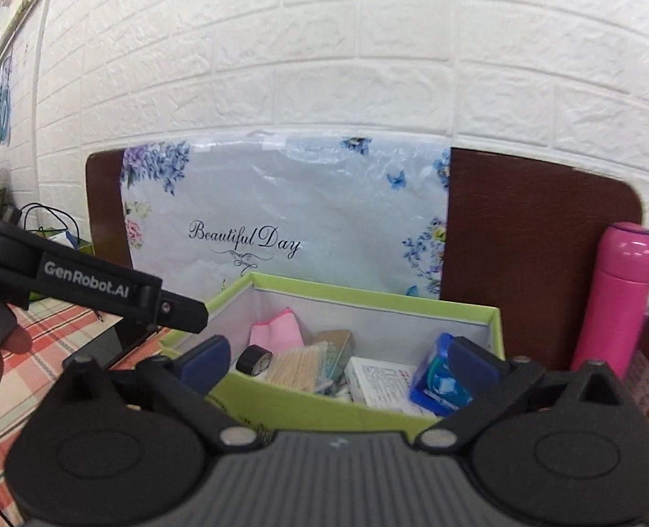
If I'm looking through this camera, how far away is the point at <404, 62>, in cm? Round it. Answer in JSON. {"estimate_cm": 30}
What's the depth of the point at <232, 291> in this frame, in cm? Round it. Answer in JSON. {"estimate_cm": 37}
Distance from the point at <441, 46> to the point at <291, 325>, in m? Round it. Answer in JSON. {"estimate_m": 0.35}
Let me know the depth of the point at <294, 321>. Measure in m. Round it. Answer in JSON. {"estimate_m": 0.39}
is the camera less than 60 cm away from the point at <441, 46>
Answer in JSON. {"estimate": true}
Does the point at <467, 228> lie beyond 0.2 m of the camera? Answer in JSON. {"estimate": true}
